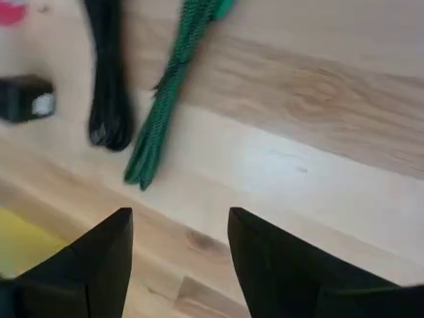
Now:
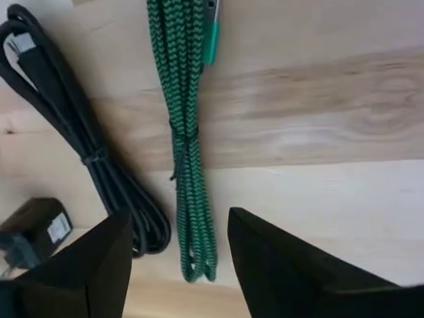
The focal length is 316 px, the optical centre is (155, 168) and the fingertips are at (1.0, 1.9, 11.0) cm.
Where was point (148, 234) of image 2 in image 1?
[113, 134]
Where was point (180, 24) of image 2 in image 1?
out of view
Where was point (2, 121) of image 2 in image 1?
out of view
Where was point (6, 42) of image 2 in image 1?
out of view
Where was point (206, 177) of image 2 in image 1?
[176, 108]
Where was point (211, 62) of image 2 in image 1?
[222, 17]
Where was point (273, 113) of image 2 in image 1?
[242, 76]
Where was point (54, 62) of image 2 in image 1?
out of view
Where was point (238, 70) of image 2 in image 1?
[235, 34]
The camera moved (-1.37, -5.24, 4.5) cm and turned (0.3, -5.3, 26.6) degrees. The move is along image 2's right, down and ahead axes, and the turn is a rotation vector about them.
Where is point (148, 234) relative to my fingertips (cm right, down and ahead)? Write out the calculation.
In image 1: (113, 134)
Lens distortion: small
Without the rotation = (113, 134) rotated by (-0.3, 5.3, -26.6) degrees = (131, 151)
Disparity in y = 151 - 234 = -83 px
Pixels from centre = 151 - 168 = -17 px
Depth = (focal length * move down - pixels from centre * move ahead) / disparity = (316 * (-5.24) - (-17) * 4.5) / (-83) = (-1655.84 - (-76.5)) / (-83) = -1579.34 / (-83) = 19.0 cm
Right of the camera = (x - centre x) * depth / focal length = (148 - 155) * 19.0 / 316 = -0.4 cm
Down from the camera = (y - centre y) * depth / focal length = (234 - 168) * 19.0 / 316 = 4.0 cm
Offset = (right, down, depth) - fingertips = (-0.4, 4.0, 19.0) - (1.0, 1.9, 11.0) = (-1.4, 2.1, 8.0) cm
Would closing now pinch that exact spot? no
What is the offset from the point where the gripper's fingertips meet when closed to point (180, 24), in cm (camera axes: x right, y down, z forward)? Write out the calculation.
In image 1: out of view, so can't triangulate
Depth ~ 12.2 cm
Right of the camera = (x - centre x) * depth / focal length = (180 - 155) * 12.2 / 316 = 1.0 cm
Down from the camera = (y - centre y) * depth / focal length = (24 - 168) * 12.2 / 316 = -5.6 cm
Offset = (right, down, depth) - fingertips = (1.0, -5.6, 12.2) - (1.0, 1.9, 11.0) = (0.0, -7.5, 1.2) cm
Would closing now pinch that exact spot? no
